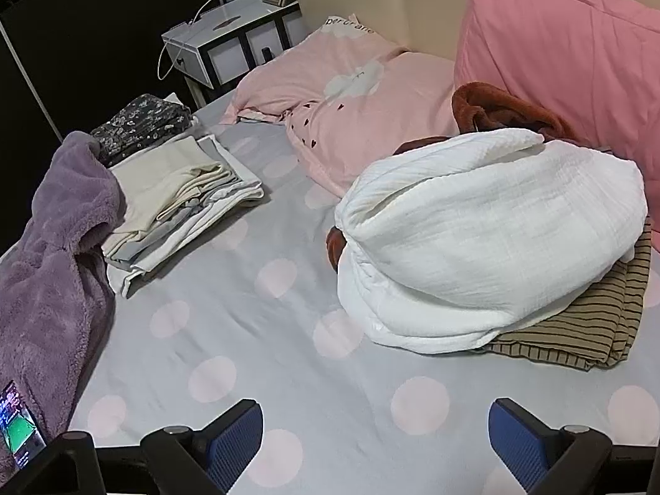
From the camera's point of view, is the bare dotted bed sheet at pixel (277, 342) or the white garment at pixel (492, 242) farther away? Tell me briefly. It would be the bare dotted bed sheet.
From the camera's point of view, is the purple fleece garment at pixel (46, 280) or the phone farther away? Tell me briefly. It would be the purple fleece garment.
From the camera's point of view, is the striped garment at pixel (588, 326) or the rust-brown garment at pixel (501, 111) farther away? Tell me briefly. It would be the rust-brown garment.
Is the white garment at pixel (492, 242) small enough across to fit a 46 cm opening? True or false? true
